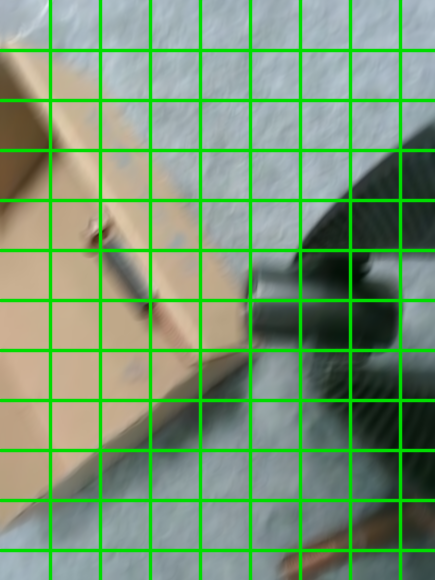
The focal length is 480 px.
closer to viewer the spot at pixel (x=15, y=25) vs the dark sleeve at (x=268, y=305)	the dark sleeve at (x=268, y=305)
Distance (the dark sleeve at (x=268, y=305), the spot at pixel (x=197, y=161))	10.4 cm
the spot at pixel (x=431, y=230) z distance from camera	8.2 cm
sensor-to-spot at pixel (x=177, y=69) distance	20.6 cm
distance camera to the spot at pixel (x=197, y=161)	20.2 cm
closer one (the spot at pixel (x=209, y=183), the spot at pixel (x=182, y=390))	the spot at pixel (x=182, y=390)
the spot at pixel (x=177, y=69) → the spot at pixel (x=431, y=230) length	16.0 cm
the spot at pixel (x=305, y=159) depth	17.8 cm
